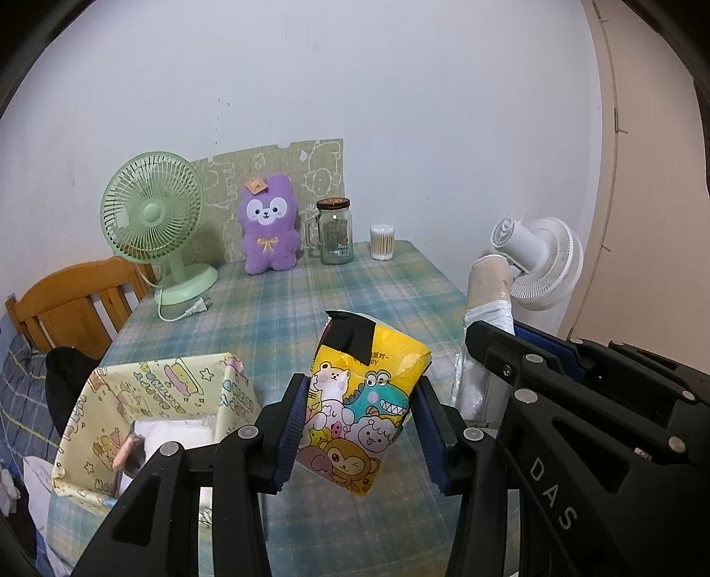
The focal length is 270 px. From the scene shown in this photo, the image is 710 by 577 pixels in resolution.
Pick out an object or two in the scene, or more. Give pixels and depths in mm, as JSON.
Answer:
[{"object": "table", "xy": [274, 302], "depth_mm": 482}, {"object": "tissue pack", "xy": [362, 400], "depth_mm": 105}, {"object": "fabric bin", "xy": [146, 400], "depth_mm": 223}]

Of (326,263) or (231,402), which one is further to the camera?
(326,263)

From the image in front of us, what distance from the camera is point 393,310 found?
444 mm

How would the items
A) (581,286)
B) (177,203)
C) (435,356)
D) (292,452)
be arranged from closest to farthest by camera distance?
(292,452) < (435,356) < (177,203) < (581,286)

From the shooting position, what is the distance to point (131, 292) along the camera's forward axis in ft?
1.951

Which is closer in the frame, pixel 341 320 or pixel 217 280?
pixel 341 320

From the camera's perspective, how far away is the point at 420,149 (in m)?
0.601

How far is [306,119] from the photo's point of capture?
50.8cm

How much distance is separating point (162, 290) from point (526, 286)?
3.040 feet

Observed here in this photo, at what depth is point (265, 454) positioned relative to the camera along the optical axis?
0.070 meters

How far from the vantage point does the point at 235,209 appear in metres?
0.587

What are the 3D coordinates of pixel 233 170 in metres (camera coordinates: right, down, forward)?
(-0.291, -0.328, 0.534)

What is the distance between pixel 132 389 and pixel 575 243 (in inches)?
36.63

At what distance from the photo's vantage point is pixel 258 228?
0.539 metres

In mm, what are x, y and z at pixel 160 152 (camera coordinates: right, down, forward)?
(-343, -275, 323)

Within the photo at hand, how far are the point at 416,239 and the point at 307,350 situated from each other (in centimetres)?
50.6

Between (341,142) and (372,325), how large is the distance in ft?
1.980

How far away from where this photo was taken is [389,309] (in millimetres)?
447
